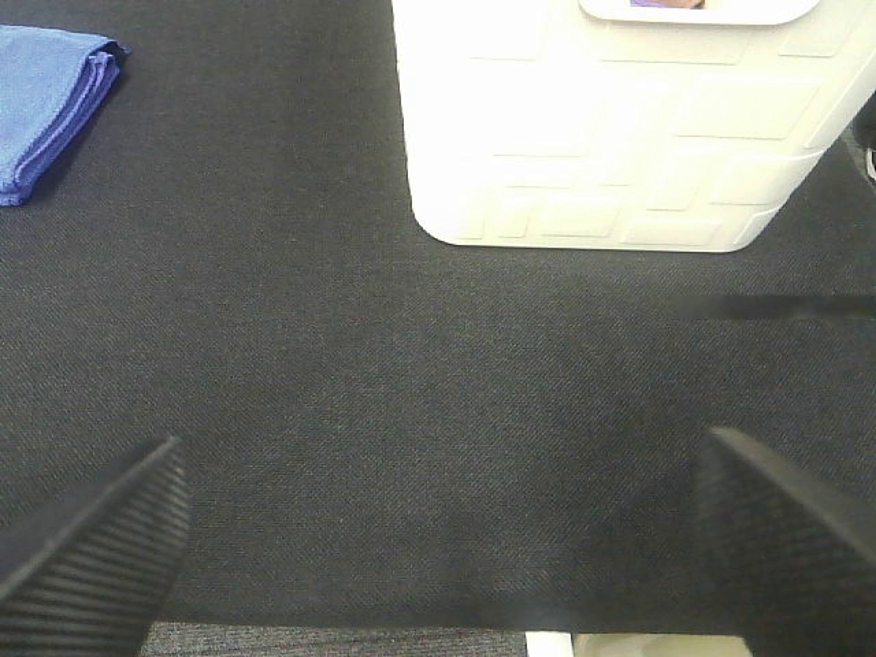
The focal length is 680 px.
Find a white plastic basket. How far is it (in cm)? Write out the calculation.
Position in the image: (601, 137)
Edge pixels: (404, 126), (847, 126)
Size in pixels = 847 - 404 = 443 px
Physical size ≈ 20.6 cm
Distance from the camera = focal length * physical size / size in pixels = 680 * 20.6 / 443 = 31.6 cm
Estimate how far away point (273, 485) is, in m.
0.336
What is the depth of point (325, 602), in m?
0.307
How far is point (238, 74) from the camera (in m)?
0.509
